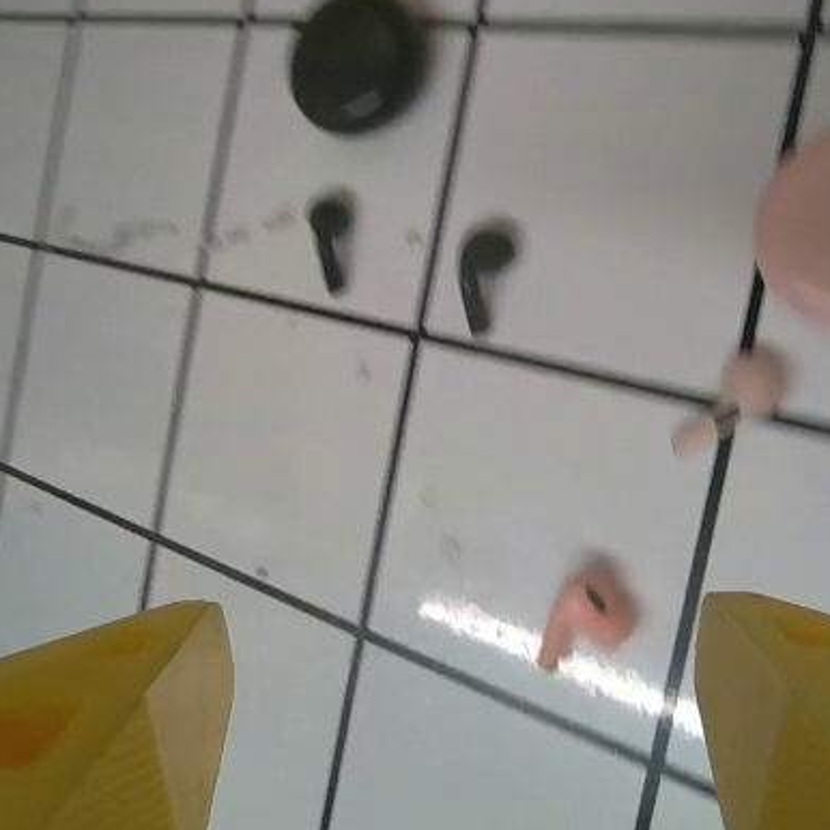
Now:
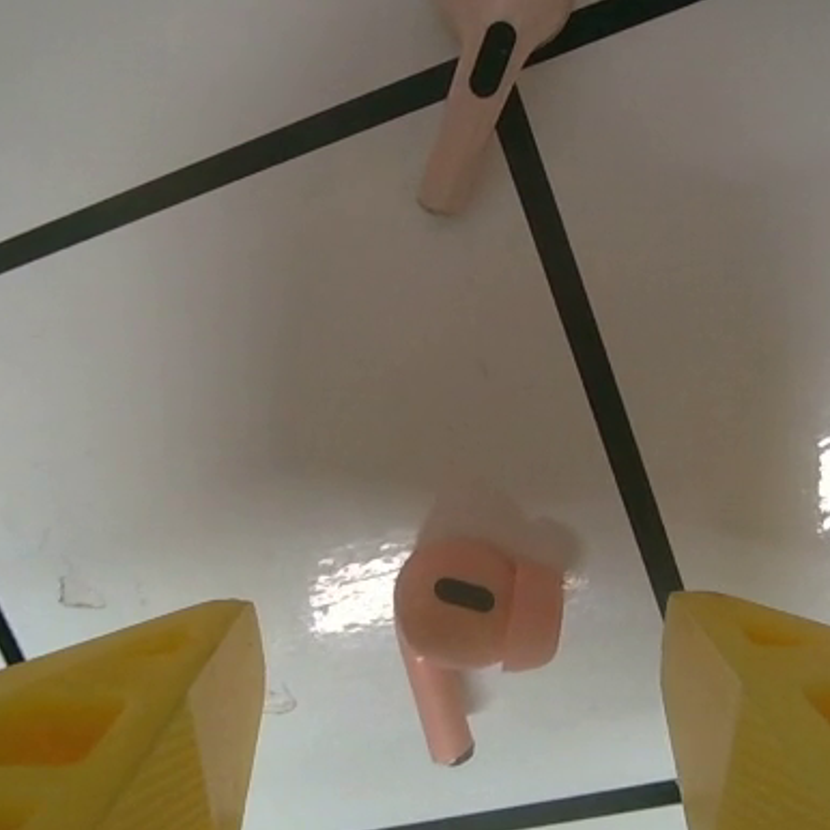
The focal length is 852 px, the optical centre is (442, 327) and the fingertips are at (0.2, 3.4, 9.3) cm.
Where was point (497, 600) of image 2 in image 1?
[605, 609]
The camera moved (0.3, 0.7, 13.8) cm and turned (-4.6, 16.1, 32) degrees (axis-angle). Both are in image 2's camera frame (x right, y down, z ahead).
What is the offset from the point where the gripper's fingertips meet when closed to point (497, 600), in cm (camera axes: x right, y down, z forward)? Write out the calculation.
In image 1: (605, 609)
Lens distortion: small
Without the rotation = (605, 609) rotated by (4.6, -16.1, -32) degrees = (474, 471)
Disparity in y = 471 - 600 = -129 px
Pixels from centre = 471 - 327 = 144 px
Depth = (focal length · move down - pixels from centre · move ahead) / disparity = (852 · 0.7 - 144 · 13.8) / (-129) = (596.4 - 1987.2) / (-129) = -1390.8 / (-129) = 10.8 cm
Right of the camera = (x - centre x) · depth / focal length = (497 - 442) · 10.8 / 852 = 0.7 cm
Down from the camera = (y - centre y) · depth / focal length = (600 - 327) · 10.8 / 852 = 3.5 cm
From the fingertips = (right, down, depth) - fingertips = (0.7, 3.5, 10.8) - (0.2, 3.4, 9.3) = (0.5, 0.1, 1.5) cm
Between the fingers? maybe
